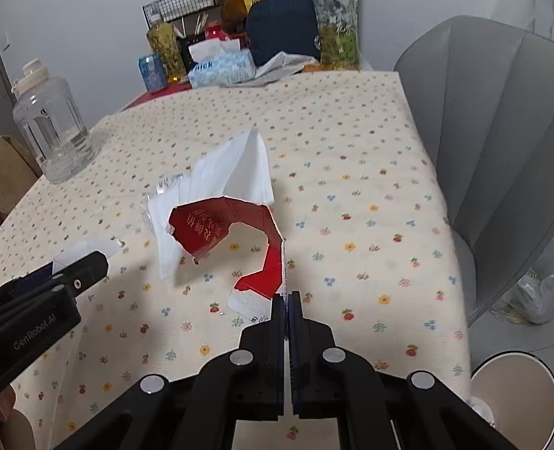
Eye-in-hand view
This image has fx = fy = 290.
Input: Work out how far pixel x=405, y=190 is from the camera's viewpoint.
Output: Roughly 24.3 centimeters
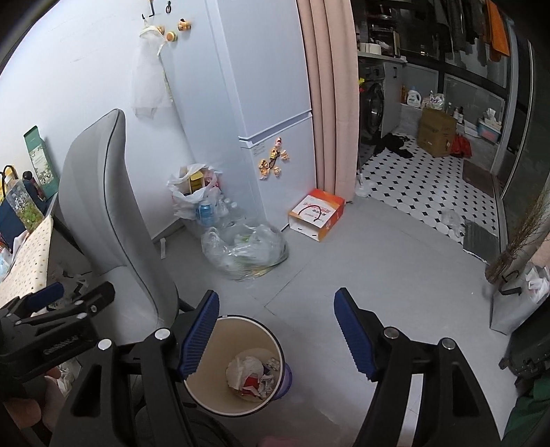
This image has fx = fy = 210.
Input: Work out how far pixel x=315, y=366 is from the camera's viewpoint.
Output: Roughly 67.2 centimeters
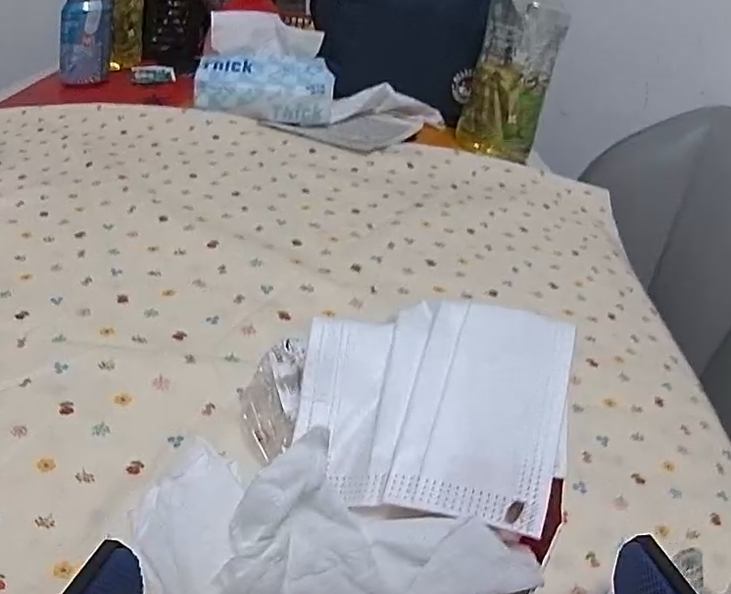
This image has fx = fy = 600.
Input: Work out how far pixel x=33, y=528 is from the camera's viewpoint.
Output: Roughly 18.3 centimeters
